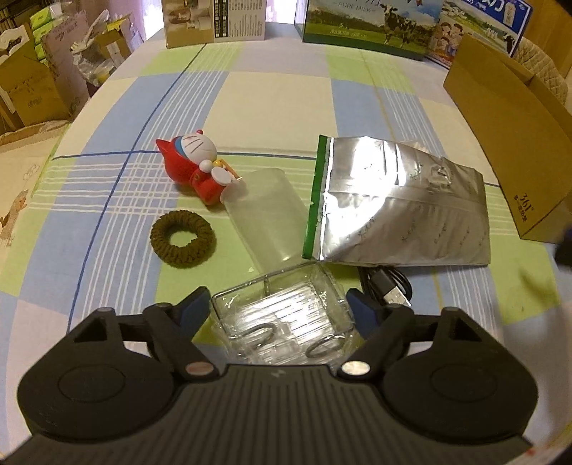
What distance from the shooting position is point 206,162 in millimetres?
187

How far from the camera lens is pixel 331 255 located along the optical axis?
6.17 inches

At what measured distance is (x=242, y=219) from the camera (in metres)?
0.195

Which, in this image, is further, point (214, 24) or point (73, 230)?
point (214, 24)

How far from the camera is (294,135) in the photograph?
0.880 ft

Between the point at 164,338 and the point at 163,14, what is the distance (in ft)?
1.628

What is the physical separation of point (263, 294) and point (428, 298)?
13.5 centimetres

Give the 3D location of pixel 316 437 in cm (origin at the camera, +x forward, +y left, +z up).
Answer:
(4.0, -0.7, -4.0)

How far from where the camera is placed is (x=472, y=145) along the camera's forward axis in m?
0.304

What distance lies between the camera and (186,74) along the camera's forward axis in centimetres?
32.8

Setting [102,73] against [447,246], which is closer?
[447,246]

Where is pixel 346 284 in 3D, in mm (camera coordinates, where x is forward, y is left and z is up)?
(188, -50, -41)

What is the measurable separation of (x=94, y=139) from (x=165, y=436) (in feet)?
1.085

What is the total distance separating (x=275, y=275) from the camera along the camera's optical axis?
0.516 feet

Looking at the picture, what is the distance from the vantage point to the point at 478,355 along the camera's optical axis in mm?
53

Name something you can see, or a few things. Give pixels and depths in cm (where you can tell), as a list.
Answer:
- bag (397,200): 15.6 cm
- checked tablecloth (272,104): 29.6 cm
- small square glass dish (282,318)
- cardboard box (515,150)
- brown hair tie (182,238)
- frosted plastic cup (266,218): 19.3 cm

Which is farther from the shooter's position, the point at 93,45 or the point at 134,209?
the point at 93,45

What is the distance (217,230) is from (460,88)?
0.457 m
